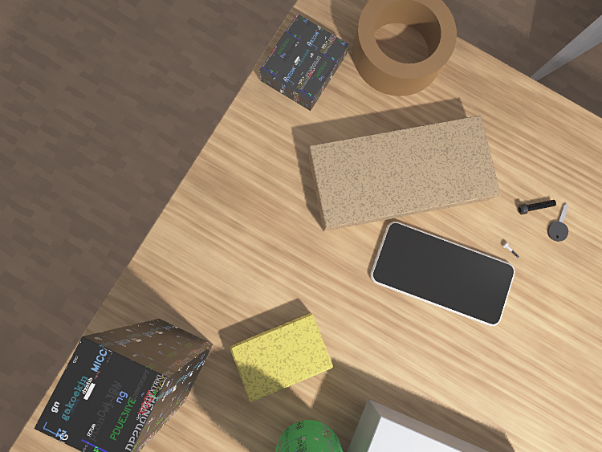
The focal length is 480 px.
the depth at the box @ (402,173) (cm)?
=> 52.8cm.
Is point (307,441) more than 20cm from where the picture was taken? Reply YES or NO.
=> YES.
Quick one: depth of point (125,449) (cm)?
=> 32.4cm.
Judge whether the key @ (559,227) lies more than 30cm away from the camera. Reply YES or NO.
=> YES.
